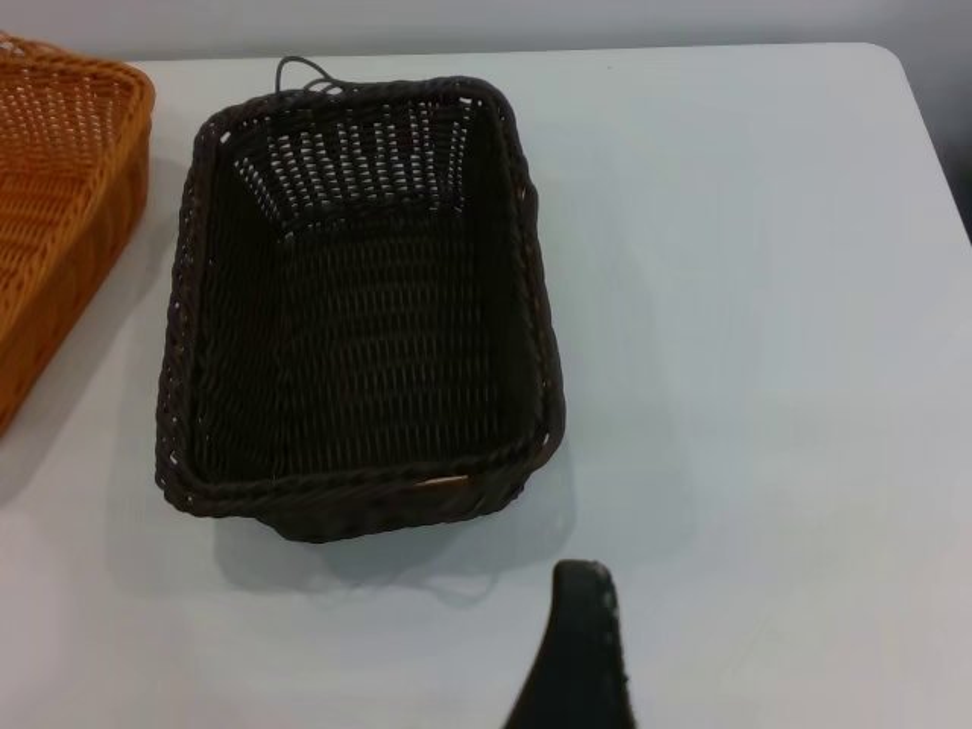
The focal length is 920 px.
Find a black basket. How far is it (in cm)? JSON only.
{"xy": [366, 304], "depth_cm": 59.4}
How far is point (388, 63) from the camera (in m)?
0.74
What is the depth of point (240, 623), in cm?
48.8
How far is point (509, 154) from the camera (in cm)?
53.9
